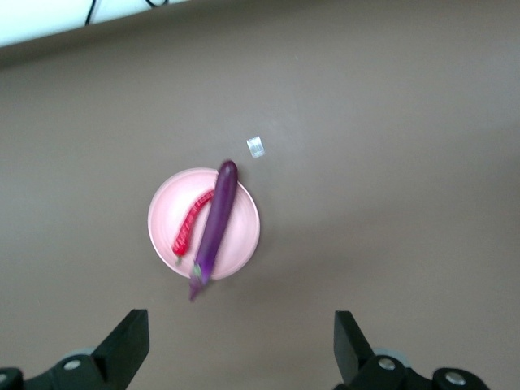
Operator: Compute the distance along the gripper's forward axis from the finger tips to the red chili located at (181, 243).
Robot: about 389 mm
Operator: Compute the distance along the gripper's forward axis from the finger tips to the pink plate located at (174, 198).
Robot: about 411 mm
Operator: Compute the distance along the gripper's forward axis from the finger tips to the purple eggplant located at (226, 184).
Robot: about 371 mm
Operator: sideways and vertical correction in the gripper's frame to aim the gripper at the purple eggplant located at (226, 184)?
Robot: left 51 mm, up 53 mm
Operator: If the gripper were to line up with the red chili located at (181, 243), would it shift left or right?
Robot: left
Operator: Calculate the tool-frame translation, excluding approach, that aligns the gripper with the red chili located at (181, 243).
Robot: left 133 mm, down 51 mm
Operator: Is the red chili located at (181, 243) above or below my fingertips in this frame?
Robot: above
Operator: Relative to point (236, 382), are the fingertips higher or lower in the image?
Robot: higher
